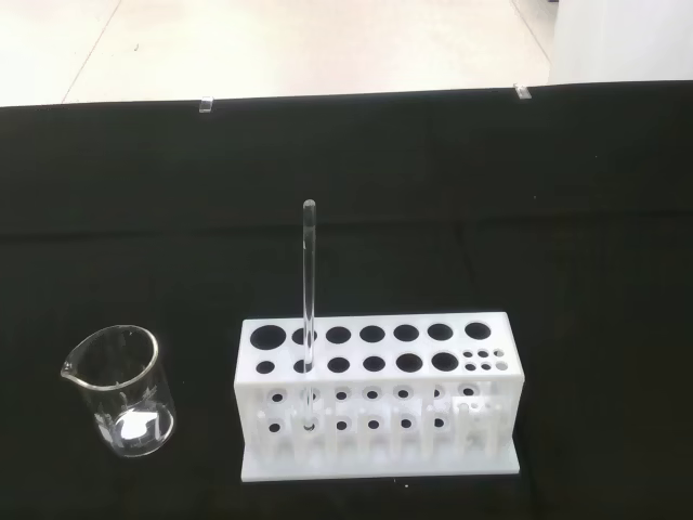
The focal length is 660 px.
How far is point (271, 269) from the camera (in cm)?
75.1
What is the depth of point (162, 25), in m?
3.092
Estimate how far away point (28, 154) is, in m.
0.944
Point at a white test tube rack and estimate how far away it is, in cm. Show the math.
Location: (374, 406)
Opposite edges: (236, 400), (521, 391)
Apparent span = sqrt((521 - 236)^2 + (400 - 391)^2) = 285 px
Actual span ≈ 22.7 cm
Depth = focal length * actual span / apparent span = 660 * 22.7 / 285 = 52.6 cm
